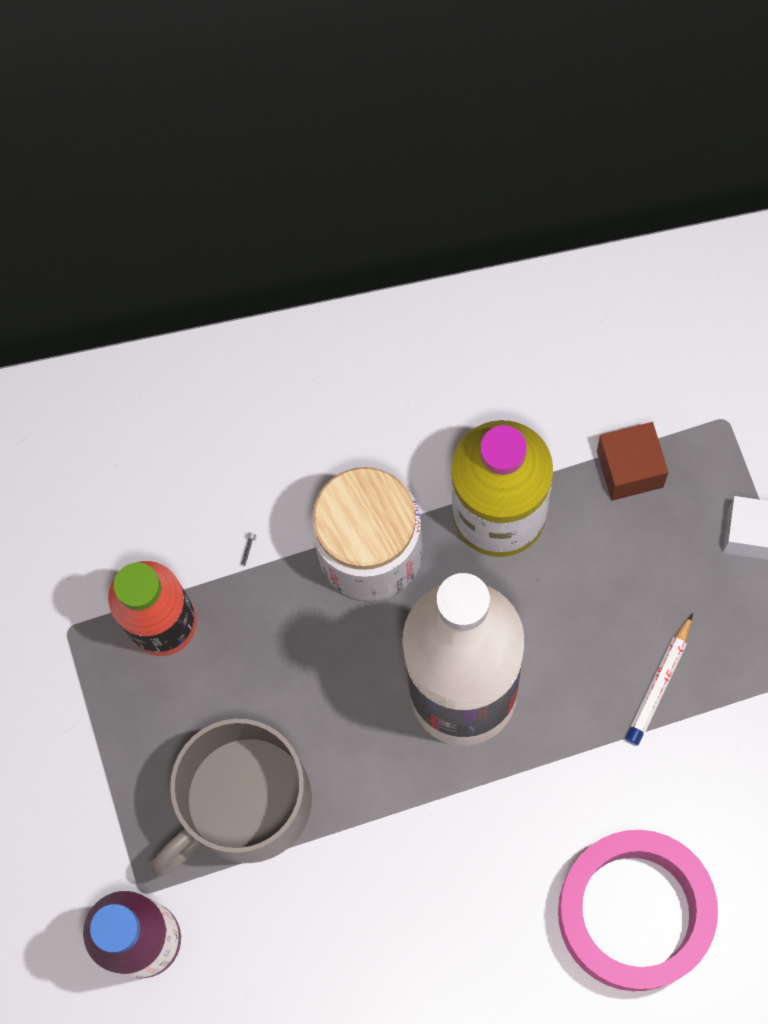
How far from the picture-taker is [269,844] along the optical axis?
132.8cm

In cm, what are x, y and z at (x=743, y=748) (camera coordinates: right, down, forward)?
(25.4, 16.7, 140.2)

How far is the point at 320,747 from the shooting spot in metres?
1.41

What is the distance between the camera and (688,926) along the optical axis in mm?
1368

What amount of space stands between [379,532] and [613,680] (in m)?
0.21

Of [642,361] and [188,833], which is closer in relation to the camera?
[188,833]

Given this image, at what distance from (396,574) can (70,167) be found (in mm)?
520

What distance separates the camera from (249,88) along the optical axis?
160.6 centimetres

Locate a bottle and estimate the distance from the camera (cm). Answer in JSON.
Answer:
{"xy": [463, 660], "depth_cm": 119.7}

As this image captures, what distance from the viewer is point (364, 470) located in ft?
4.46

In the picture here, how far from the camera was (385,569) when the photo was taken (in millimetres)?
1360

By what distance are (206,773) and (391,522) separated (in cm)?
22.8

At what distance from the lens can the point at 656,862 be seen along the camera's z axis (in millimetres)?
1378

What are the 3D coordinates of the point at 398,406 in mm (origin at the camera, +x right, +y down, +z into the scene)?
(11, -79, 1480)

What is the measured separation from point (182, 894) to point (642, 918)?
0.32 metres

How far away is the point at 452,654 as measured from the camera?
3.917ft

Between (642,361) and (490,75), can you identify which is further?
(490,75)
